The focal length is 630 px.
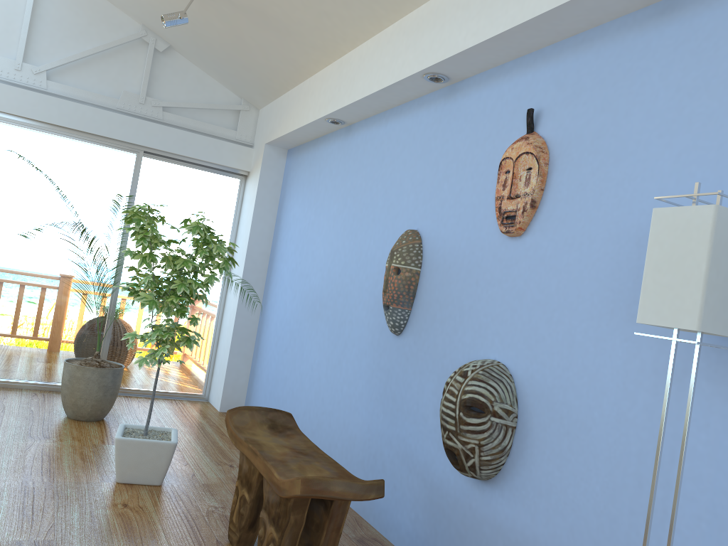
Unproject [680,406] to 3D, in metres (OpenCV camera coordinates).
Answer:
(0.88, 0.37, 1.75)

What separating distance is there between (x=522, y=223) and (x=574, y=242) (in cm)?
26

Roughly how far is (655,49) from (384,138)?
6.00ft

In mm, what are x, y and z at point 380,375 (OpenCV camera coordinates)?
(86, 527, 3256)

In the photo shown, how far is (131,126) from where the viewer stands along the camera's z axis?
4967mm

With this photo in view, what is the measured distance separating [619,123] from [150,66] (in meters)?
4.07

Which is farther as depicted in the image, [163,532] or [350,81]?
[350,81]

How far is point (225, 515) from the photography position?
291 cm

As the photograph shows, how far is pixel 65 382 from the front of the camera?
4.09 meters

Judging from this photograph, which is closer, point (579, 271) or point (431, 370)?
point (579, 271)

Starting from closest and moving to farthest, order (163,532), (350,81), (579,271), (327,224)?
1. (579,271)
2. (163,532)
3. (350,81)
4. (327,224)

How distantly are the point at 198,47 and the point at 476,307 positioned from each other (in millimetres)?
3435

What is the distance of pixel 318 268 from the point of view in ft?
13.9

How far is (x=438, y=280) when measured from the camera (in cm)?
292

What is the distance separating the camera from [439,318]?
113 inches

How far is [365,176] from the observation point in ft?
12.5

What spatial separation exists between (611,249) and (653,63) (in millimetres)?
607

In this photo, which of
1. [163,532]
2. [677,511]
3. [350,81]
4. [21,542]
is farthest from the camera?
[350,81]

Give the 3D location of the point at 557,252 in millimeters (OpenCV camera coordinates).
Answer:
(695, -76, 2270)

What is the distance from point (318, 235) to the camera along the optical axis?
4.32m

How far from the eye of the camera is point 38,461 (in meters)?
3.24

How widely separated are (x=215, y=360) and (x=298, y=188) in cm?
172
